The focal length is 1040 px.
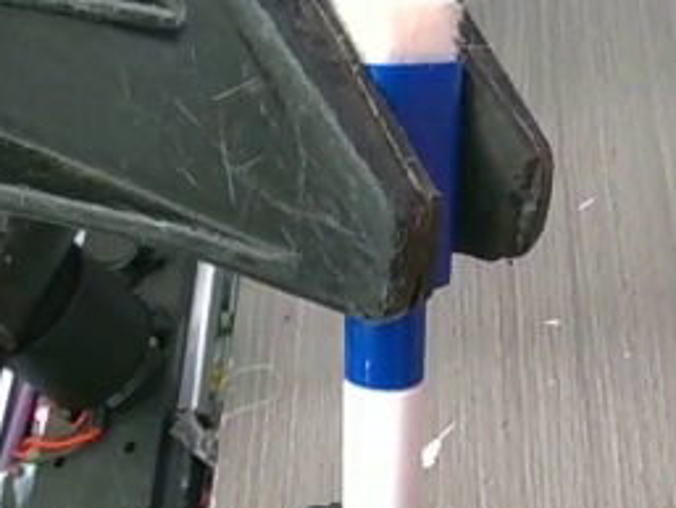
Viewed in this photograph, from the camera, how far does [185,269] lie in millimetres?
494

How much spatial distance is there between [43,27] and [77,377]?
1.135 feet

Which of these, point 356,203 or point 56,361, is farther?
point 56,361

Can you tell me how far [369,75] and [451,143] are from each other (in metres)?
0.010

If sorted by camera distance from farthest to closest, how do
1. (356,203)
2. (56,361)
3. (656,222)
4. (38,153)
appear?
1. (56,361)
2. (656,222)
3. (38,153)
4. (356,203)

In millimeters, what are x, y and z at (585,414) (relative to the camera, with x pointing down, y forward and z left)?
(58, 365, -89)

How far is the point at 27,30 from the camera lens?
121 mm

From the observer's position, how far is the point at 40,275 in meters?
0.408

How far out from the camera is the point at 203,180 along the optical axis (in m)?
0.111

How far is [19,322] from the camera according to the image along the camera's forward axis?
40.2cm

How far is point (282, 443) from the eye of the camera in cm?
42.4

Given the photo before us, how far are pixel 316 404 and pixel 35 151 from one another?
31.0cm

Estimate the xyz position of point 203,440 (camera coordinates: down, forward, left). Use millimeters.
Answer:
(81, 446, 58)

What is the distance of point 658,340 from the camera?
36.7cm

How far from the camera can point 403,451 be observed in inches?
4.31

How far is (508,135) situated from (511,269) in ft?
1.036

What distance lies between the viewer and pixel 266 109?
0.102 meters

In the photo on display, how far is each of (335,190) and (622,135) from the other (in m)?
0.352

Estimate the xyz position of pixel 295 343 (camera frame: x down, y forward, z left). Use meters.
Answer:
(0.040, 0.452, 0.018)

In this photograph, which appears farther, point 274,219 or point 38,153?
point 38,153

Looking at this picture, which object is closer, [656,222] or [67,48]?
[67,48]

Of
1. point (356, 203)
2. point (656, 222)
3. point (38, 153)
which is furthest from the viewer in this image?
point (656, 222)

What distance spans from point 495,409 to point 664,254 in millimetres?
86
